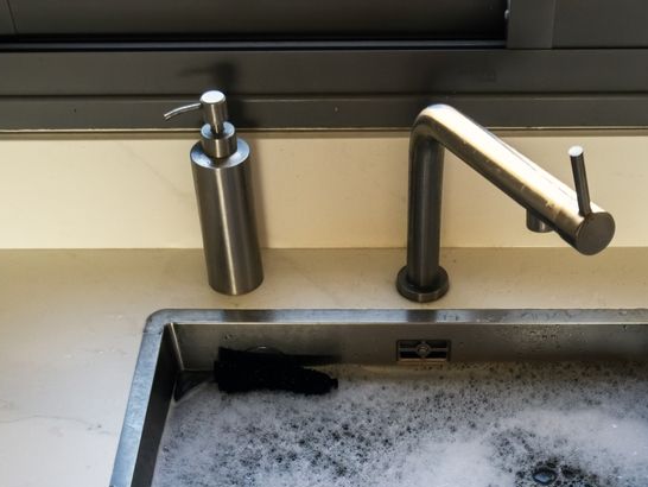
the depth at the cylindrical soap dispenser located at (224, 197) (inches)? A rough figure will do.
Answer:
52 in
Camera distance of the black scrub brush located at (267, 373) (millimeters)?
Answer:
1378 mm
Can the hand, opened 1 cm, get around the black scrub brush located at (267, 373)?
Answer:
nope
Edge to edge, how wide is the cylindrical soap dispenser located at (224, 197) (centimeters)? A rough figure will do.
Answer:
4 cm
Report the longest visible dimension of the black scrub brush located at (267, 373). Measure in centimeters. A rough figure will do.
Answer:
11 cm
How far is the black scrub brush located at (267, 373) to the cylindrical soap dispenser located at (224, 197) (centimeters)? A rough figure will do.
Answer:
16 cm
